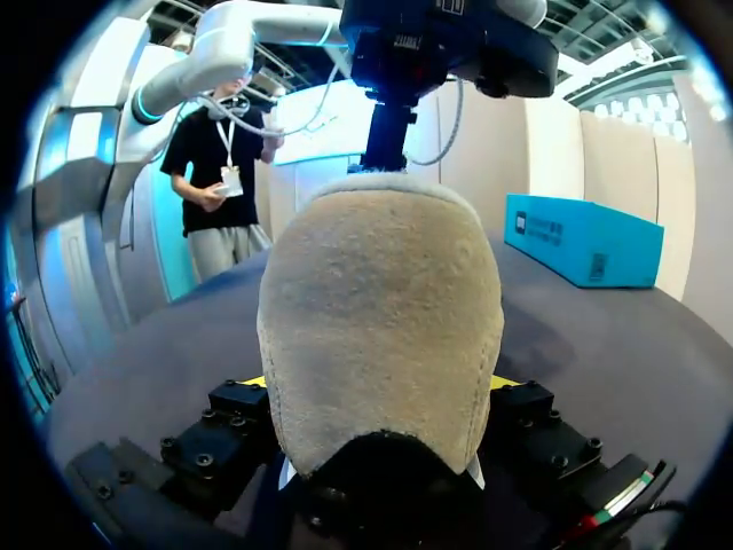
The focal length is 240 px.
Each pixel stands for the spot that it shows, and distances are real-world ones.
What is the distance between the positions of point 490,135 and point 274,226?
2071 millimetres

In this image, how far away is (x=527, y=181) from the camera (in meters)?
1.37

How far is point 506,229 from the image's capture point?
0.60m

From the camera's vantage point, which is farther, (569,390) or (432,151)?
(432,151)

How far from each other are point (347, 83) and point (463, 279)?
1.96m

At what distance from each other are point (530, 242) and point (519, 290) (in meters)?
0.25

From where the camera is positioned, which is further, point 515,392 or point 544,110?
point 544,110

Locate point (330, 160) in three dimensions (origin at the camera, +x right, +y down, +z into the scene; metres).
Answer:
(-0.441, -1.027, 1.830)

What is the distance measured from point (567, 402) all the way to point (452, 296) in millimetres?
150

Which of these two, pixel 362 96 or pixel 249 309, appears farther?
pixel 362 96

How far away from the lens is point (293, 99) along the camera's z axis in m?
1.45

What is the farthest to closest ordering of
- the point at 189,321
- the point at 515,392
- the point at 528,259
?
the point at 528,259
the point at 189,321
the point at 515,392

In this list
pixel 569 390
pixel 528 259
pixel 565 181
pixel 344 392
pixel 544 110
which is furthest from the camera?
pixel 565 181

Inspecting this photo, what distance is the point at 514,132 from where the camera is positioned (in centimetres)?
127.1

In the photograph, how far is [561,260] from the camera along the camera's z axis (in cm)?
34.8

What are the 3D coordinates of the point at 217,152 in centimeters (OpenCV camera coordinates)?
(-59.5, -46.4, 62.3)

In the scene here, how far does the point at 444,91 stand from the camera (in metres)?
1.43

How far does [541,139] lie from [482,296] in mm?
1888

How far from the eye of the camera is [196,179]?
0.64m

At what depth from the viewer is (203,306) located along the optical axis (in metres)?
0.26

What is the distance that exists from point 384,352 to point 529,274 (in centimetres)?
40.3

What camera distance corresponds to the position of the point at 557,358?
15.9 centimetres

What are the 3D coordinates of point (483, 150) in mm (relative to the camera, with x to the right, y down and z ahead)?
(753, -976, 1486)
